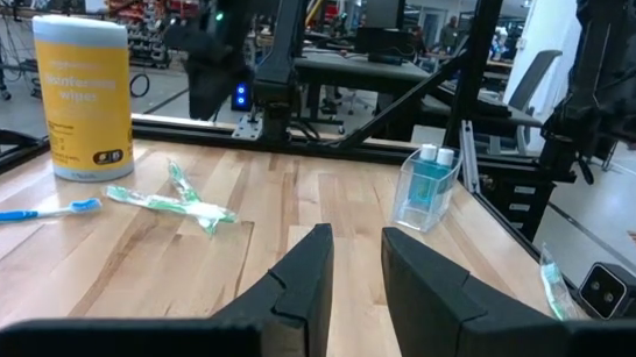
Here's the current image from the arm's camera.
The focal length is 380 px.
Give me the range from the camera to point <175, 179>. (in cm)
Close to 49.4 cm.
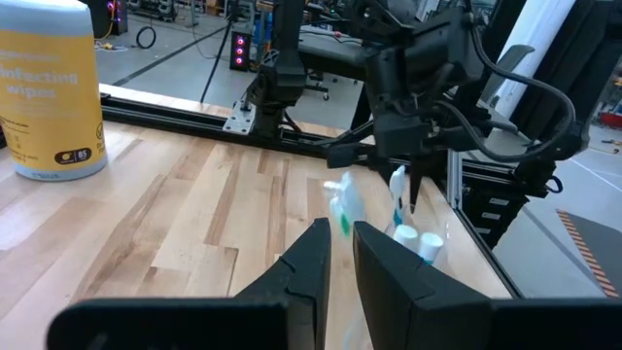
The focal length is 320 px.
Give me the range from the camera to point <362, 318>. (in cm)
Close to 33.8 cm.
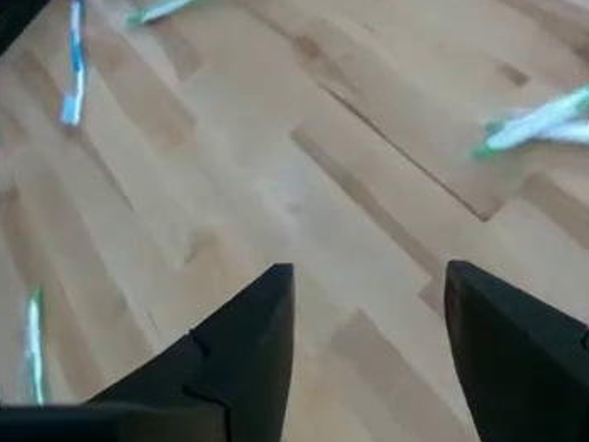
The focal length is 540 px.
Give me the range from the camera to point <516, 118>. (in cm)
Close to 31.6 cm.
